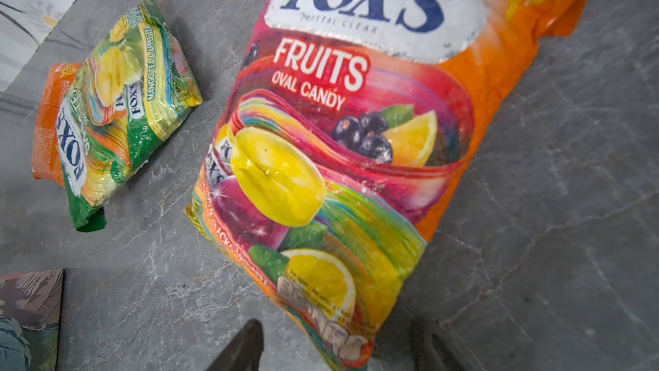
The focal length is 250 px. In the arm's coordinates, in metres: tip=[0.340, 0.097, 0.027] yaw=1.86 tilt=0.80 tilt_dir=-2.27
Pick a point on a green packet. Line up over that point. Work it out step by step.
Green packet: pixel (132, 96)
Spot straight below the gripper: (331, 333)
Error right in the picture ≈ -0.155 m
Error up in the picture ≈ 0.128 m
Picture right, in the arm's axes = (cos(yaw), sin(yaw)) = (cos(1.86), sin(1.86)) = (-0.285, 0.958)
Picture up, in the arm's axes = (-sin(yaw), cos(yaw)) = (-0.958, -0.285)
Move = error right × picture right + error up × picture up = -0.155 × (-0.285, 0.958) + 0.128 × (-0.958, -0.285) = (-0.078, -0.185) m
Target = tip + move = (0.340, 0.097) + (-0.078, -0.185) = (0.262, -0.088) m
Length of the move = √((-0.078)² + (-0.185)²) = 0.201 m
Already lined up (within 0.02 m)? 0.201 ≥ 0.02, so no
